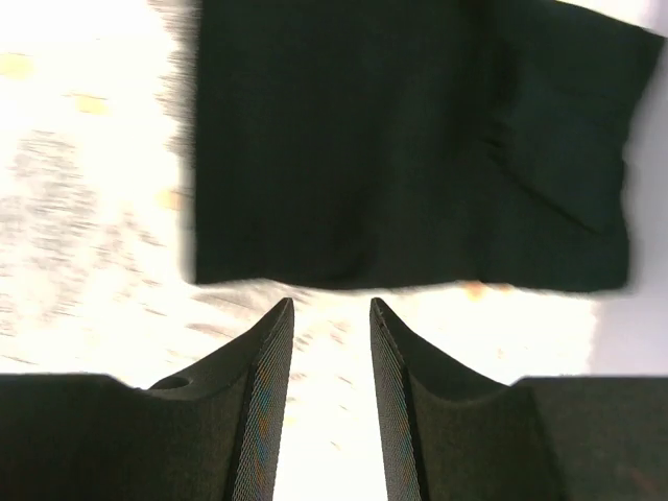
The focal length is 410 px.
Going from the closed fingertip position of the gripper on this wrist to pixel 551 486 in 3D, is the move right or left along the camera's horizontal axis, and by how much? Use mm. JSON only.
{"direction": "right", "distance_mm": 18}

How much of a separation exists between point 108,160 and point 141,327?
9.7cm

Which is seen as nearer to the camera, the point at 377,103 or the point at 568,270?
the point at 377,103

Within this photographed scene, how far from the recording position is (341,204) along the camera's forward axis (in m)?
0.28

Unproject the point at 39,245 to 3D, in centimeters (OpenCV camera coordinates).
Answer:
(-15.6, -0.5, 21.4)

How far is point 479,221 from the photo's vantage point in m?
0.33

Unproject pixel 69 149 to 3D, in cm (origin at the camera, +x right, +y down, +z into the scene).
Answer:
(-13.9, -5.5, 21.3)

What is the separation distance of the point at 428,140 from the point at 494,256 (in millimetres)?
115

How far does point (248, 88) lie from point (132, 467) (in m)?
0.23

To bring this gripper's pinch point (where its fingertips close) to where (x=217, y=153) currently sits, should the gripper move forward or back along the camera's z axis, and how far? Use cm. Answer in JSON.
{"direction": "forward", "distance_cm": 9.0}

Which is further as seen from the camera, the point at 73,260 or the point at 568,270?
the point at 568,270

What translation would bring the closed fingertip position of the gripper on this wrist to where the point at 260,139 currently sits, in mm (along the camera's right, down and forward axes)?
(-43, -89, 99)

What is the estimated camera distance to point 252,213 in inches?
9.94

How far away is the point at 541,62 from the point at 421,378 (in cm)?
34.0

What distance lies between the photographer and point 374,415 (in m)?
0.33

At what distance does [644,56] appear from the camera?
1.268ft

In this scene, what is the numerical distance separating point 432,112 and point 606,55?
8.00 inches

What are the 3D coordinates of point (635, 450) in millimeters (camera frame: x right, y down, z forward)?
(23, 15, 31)

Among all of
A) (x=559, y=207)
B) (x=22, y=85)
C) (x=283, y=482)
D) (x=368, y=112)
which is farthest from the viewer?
(x=559, y=207)

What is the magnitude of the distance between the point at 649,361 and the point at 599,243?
14.9cm

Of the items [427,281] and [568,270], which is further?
[568,270]

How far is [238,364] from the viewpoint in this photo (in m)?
0.09

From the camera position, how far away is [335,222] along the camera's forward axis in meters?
0.28

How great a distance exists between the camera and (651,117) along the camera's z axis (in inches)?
16.60

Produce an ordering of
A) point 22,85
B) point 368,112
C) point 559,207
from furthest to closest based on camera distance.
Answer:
1. point 559,207
2. point 368,112
3. point 22,85

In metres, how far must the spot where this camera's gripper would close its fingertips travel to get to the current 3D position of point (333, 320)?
0.15

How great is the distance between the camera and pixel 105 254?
0.23 m
